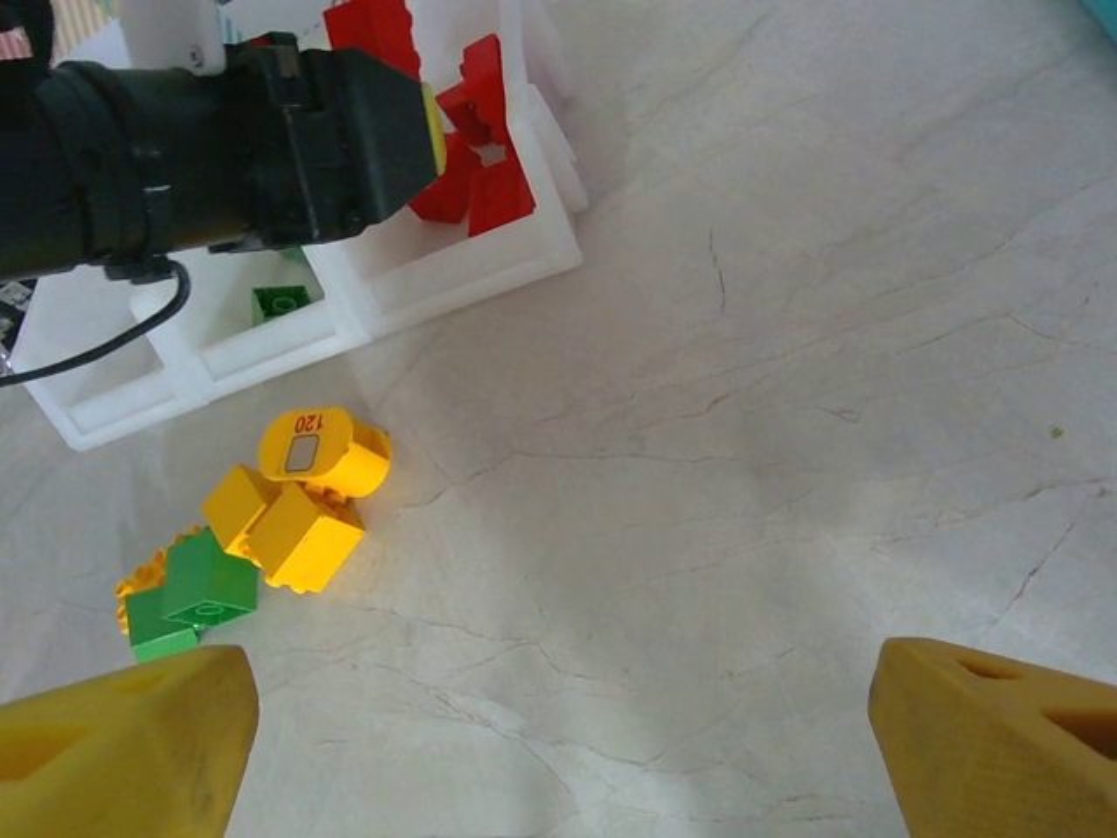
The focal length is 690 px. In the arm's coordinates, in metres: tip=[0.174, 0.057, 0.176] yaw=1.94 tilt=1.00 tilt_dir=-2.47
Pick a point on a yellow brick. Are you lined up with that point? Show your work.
Yellow brick: at (304, 536)
Going straight down, the gripper lands at: (771, 732)
Offset right in the picture ≈ -0.193 m
Offset up in the picture ≈ 0.086 m
Picture right, in the arm's axes = (cos(yaw), sin(yaw)) = (cos(1.94), sin(1.94)) = (-0.361, 0.933)
Picture up, in the arm's axes = (-sin(yaw), cos(yaw)) = (-0.933, -0.361)
Move = offset right · picture right + offset up · picture up = -0.193 · (-0.361, 0.933) + 0.086 · (-0.933, -0.361) = (-0.011, -0.211) m
Goal = tip + move = (0.174, 0.057) + (-0.011, -0.211) = (0.163, -0.154) m
Length of the move = √((-0.011)² + (-0.211)²) = 0.211 m
Lined up (within 0.02 m)? 0.211 ≥ 0.02, so no
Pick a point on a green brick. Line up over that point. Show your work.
Green brick: at (212, 585)
Going straight down, the gripper lands at: (771, 732)
Offset right in the picture ≈ -0.252 m
Offset up in the picture ≈ 0.071 m
Picture right, in the arm's axes = (cos(yaw), sin(yaw)) = (cos(1.94), sin(1.94)) = (-0.361, 0.933)
Picture up, in the arm's axes = (-sin(yaw), cos(yaw)) = (-0.933, -0.361)
Move = offset right · picture right + offset up · picture up = -0.252 · (-0.361, 0.933) + 0.071 · (-0.933, -0.361) = (0.025, -0.261) m
Goal = tip + move = (0.174, 0.057) + (0.025, -0.261) = (0.199, -0.204) m
Length of the move = √(0.025² + (-0.261)²) = 0.262 m
Lined up before moving (within 0.02 m)? 0.262 ≥ 0.02, so no
